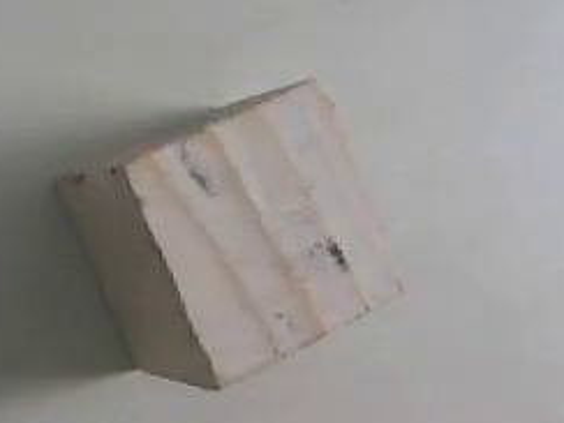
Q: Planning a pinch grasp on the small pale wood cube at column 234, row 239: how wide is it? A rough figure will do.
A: The small pale wood cube at column 234, row 239 has a width of 0.06 m.
